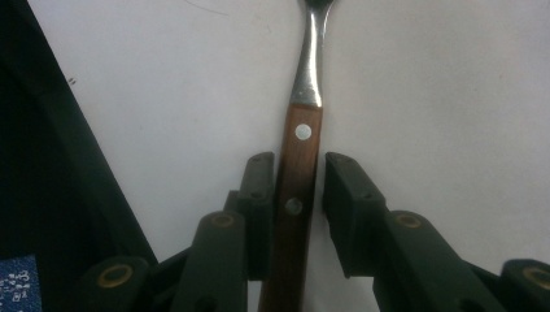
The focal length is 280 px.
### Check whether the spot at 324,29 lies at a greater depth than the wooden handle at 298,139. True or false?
true

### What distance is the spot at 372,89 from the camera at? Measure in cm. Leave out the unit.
11.2

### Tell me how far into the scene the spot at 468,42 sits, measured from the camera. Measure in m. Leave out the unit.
0.112

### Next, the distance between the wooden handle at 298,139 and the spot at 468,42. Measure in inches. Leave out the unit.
3.3

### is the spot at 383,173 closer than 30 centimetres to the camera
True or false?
true

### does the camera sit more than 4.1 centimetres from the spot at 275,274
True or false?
true

